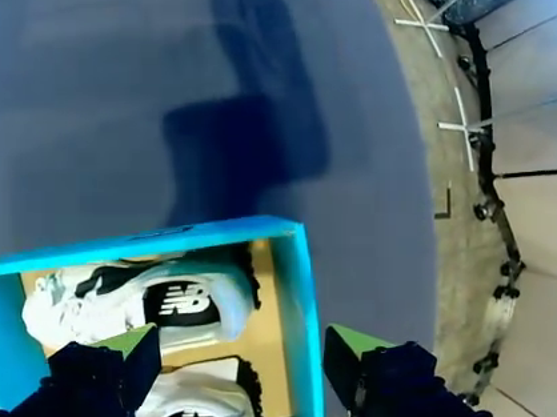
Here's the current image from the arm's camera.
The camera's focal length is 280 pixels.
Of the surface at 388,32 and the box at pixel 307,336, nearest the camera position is the box at pixel 307,336.
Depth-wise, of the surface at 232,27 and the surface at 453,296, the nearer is the surface at 232,27.
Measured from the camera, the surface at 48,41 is twenty-seven centimetres away.
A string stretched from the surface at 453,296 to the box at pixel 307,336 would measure one hundred forty-nine centimetres.
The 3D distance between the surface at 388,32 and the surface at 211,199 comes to thirty-seven centimetres.
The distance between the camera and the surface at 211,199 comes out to thirty-one centimetres.
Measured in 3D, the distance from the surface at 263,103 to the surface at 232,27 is twelve centimetres.
